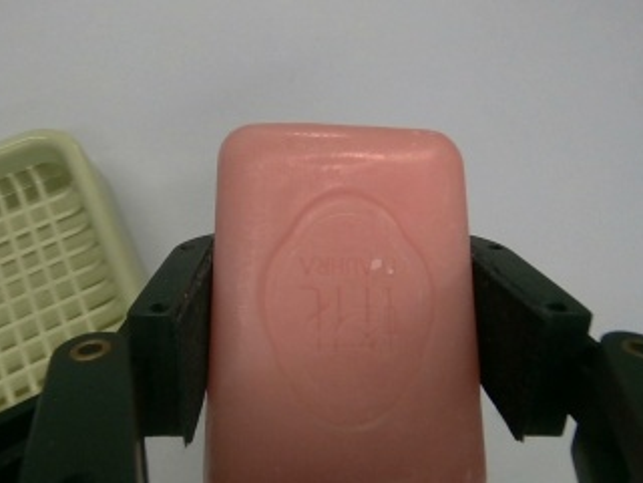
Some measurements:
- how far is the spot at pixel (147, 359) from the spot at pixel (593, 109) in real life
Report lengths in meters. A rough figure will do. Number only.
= 0.28
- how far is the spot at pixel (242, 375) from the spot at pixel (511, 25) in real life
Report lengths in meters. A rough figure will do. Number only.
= 0.29
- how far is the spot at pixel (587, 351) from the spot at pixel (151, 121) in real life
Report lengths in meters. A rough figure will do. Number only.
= 0.22
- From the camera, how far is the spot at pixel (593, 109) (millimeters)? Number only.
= 262
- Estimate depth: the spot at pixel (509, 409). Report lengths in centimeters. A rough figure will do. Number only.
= 8
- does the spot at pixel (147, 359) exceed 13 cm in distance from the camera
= no
